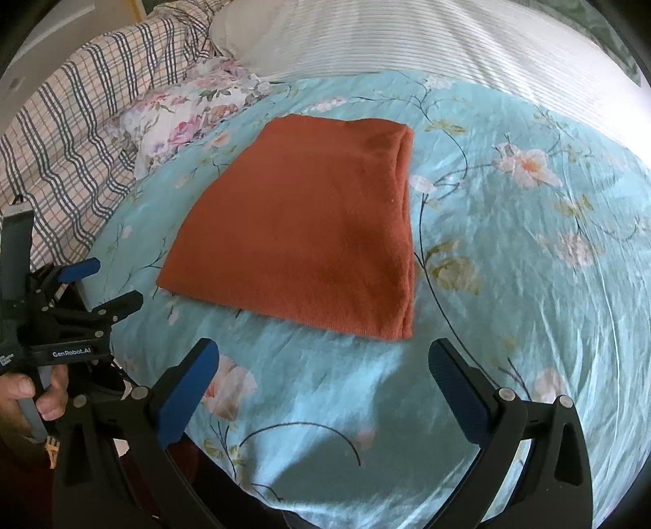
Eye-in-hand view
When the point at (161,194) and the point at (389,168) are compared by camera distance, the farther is the point at (161,194).
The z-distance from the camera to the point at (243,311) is 21 centimetres.
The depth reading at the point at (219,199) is 25 centimetres.
